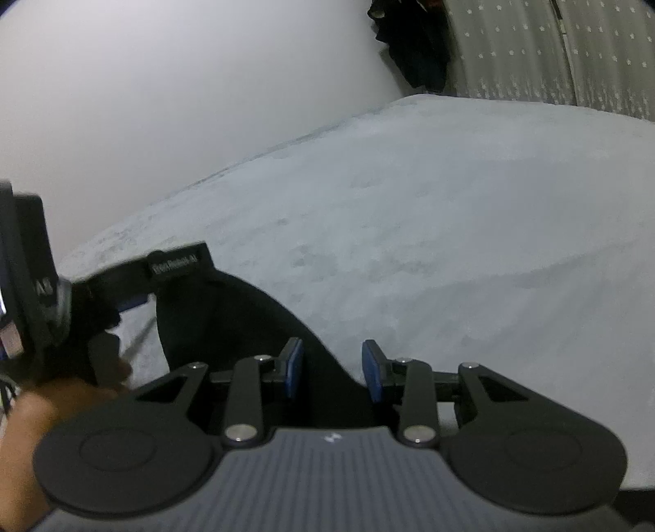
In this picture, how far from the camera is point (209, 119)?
134.2 centimeters
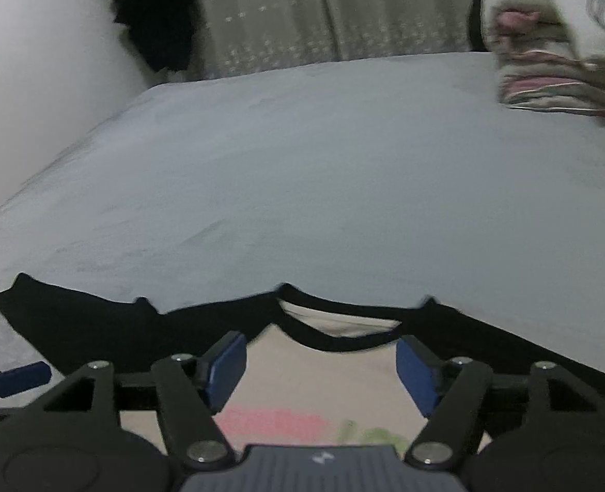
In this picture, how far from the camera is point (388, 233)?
44.4 centimeters
